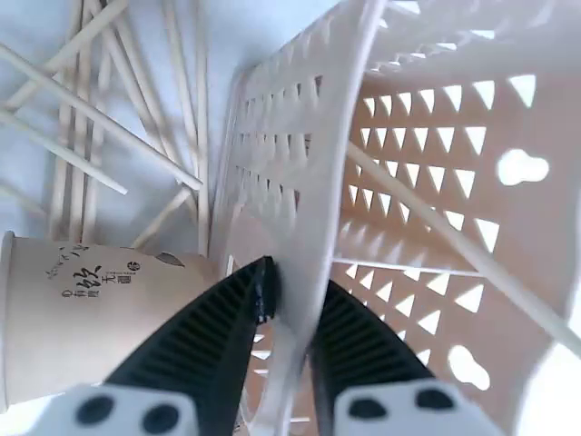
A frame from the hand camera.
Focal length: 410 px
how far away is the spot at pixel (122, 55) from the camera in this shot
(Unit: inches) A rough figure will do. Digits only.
8
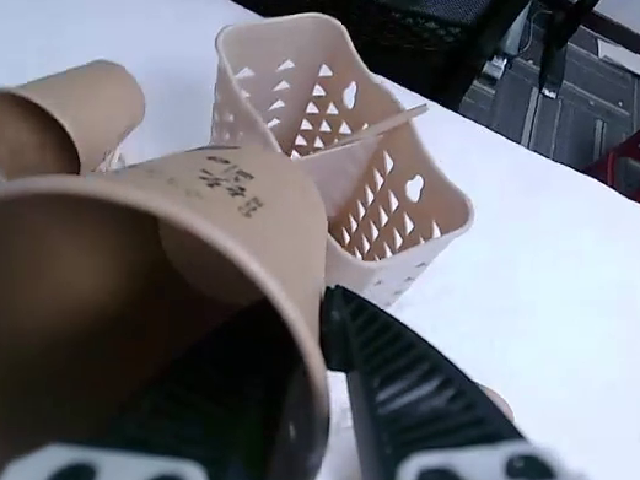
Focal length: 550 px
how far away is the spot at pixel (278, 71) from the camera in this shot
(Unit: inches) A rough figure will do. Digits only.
12
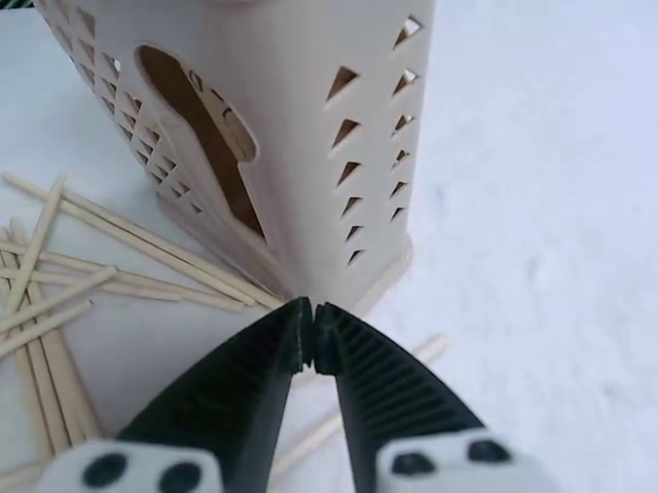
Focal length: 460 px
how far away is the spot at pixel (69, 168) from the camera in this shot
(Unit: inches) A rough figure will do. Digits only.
12
